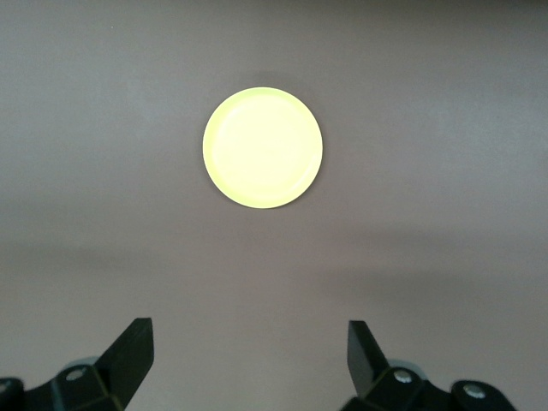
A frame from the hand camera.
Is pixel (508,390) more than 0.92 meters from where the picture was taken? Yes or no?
No.
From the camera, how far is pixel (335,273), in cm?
About 55.9 centimeters.
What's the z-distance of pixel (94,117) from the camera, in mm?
About 531 millimeters.
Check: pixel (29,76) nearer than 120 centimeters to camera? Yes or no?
Yes.
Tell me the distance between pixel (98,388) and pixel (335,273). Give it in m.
About 0.488 meters.
